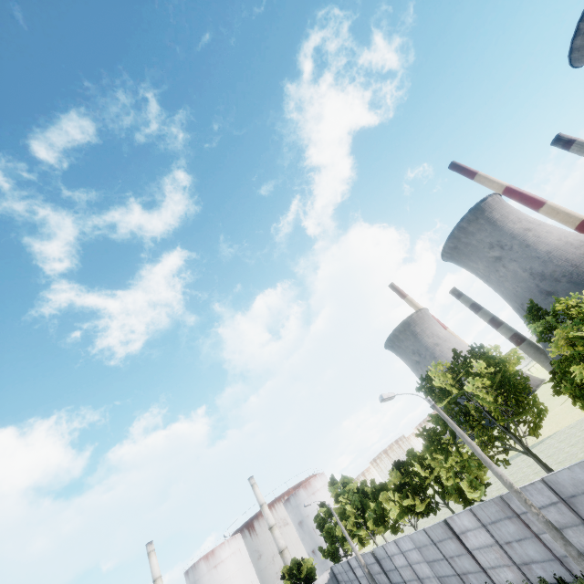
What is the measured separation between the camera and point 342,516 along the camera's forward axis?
34.8 meters

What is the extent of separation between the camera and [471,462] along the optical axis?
951 inches

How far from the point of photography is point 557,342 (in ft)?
40.7

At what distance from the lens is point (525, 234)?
255 feet

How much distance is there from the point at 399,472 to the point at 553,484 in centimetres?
1832

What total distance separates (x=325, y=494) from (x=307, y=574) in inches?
1261

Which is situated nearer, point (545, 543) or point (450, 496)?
point (545, 543)

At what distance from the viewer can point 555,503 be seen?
12852mm

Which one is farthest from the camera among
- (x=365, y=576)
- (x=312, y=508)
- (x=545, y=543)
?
(x=312, y=508)

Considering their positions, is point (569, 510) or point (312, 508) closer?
point (569, 510)

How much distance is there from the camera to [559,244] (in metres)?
72.5

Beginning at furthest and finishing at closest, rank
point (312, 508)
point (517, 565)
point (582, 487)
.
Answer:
point (312, 508) > point (517, 565) > point (582, 487)

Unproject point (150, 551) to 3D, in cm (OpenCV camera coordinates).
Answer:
(-2981, 5454, 6134)

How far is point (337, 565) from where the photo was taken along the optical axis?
37562 mm

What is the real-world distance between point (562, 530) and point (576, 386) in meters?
6.56

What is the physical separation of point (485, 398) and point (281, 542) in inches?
2746

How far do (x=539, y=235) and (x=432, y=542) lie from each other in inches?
3309

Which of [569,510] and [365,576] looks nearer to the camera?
[569,510]

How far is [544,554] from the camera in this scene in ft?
45.8

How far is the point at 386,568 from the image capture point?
27.2 m

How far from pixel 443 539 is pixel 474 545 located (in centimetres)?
263

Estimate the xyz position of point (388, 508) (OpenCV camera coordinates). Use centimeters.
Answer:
(980, 2206, 2972)

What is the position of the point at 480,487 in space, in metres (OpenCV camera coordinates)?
(14.43, 14.99, 22.36)
